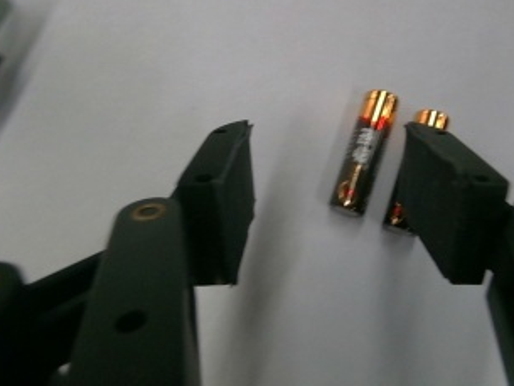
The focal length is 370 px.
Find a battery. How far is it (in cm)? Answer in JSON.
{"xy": [374, 122], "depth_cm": 13.9}
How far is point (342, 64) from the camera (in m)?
0.153
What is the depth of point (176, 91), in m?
0.142
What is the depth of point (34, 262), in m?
0.125
